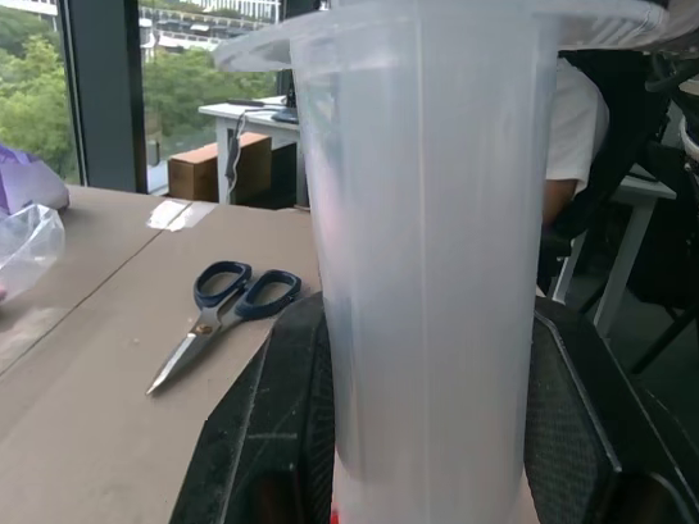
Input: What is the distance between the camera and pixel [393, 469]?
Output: 3.1 in.
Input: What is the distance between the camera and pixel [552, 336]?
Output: 2.8 in.
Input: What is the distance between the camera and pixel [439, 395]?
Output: 2.9 in.
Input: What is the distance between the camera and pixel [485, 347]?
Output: 2.8 in.
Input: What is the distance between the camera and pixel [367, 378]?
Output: 3.0 in.
